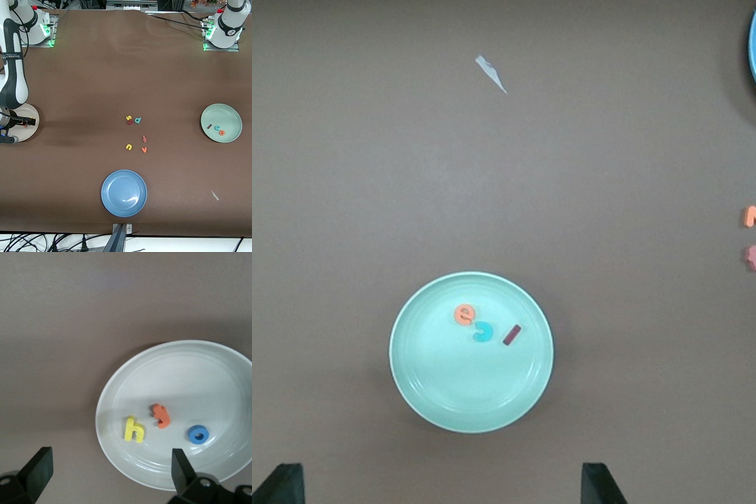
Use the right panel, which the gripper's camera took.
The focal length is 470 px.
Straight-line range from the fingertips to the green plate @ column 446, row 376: 16.7 inches.
